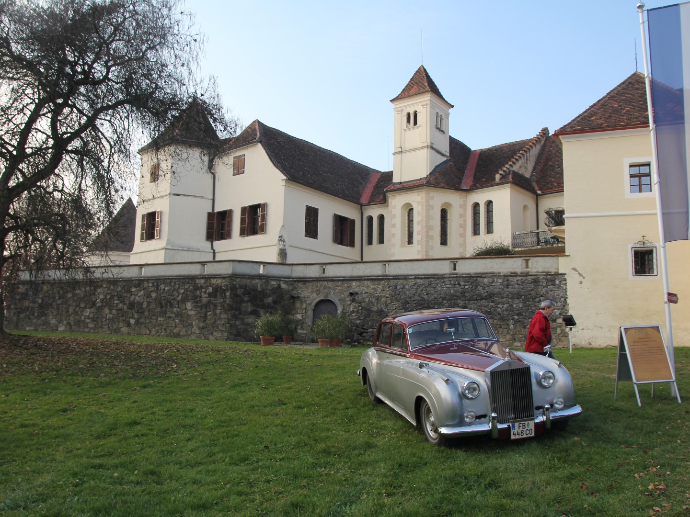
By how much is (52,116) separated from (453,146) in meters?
27.5

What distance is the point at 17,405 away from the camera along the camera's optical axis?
9.41 meters

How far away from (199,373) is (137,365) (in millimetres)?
1821

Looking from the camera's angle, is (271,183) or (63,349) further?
(271,183)

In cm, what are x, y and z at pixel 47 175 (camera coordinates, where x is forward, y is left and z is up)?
(1332, 722, 202)

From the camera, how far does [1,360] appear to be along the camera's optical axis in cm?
1273

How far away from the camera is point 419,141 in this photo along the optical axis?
3368 cm

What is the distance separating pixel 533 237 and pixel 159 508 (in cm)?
2645

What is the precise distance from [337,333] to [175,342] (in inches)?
229

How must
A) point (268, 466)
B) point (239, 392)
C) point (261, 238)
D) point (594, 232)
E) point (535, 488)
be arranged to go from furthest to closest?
1. point (261, 238)
2. point (594, 232)
3. point (239, 392)
4. point (268, 466)
5. point (535, 488)

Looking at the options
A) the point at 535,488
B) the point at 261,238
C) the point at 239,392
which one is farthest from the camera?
the point at 261,238

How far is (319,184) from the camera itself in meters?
32.1

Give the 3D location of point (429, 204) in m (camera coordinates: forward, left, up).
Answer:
(31.76, -4.87, 3.12)

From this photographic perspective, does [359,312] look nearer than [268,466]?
No

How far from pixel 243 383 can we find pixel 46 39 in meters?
9.10

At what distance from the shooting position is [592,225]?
1985 centimetres

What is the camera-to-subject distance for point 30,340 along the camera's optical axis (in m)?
15.1

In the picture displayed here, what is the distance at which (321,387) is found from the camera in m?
10.7

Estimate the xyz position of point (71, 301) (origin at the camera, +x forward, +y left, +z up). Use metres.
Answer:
(26.29, 13.11, -2.08)

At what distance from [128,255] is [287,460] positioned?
32.3 m

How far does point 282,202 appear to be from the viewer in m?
29.5

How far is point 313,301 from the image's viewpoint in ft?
76.1

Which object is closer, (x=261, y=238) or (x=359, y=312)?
(x=359, y=312)
